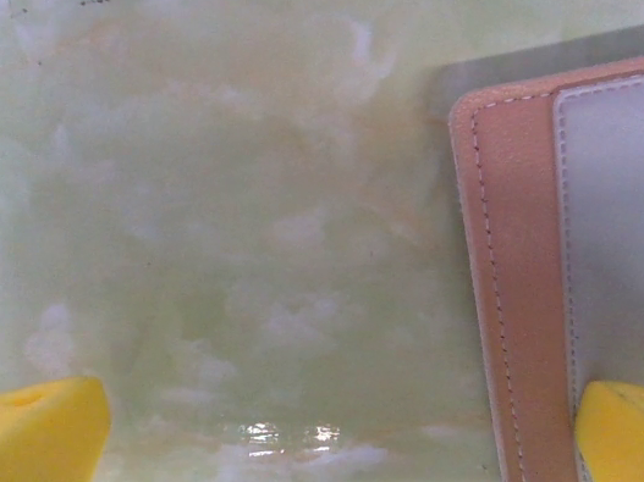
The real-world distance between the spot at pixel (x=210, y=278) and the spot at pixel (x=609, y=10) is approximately 9 cm.
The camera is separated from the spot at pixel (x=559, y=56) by 8 cm.
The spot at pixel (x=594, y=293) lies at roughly 9 cm from the camera.
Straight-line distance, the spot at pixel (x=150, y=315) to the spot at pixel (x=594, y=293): 8 cm.
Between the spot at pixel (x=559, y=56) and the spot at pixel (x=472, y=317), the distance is 5 cm.
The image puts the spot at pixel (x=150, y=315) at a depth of 10 cm.
